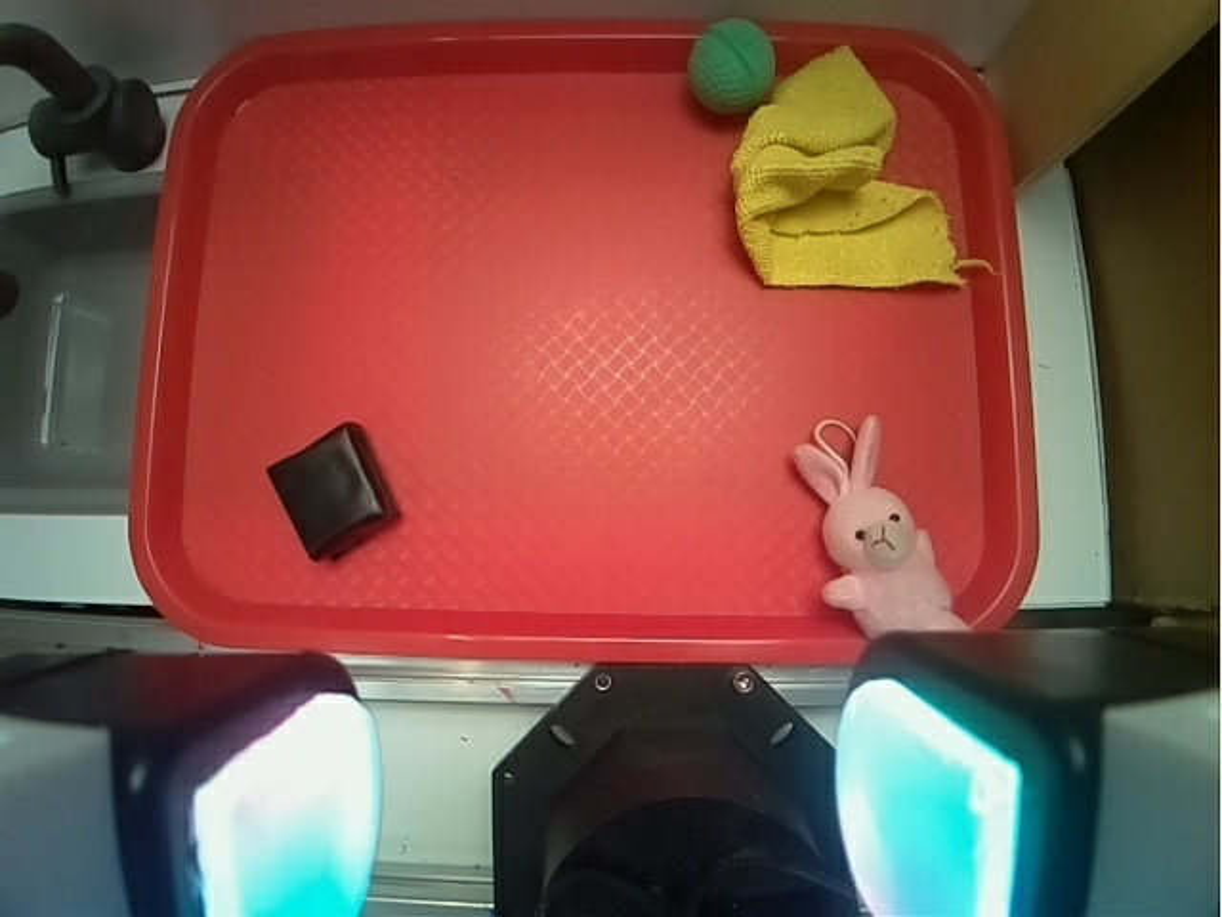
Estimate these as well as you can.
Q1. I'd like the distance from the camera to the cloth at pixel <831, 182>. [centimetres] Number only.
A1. 27.8

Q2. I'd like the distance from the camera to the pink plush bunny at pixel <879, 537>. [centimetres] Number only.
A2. 26.7

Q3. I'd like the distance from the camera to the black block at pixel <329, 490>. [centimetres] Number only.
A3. 28.0

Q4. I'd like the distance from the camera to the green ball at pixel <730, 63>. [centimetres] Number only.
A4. 27.4

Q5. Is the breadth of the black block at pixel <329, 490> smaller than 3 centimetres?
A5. No

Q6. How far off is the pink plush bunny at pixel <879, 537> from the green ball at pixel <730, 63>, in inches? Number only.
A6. 8.7

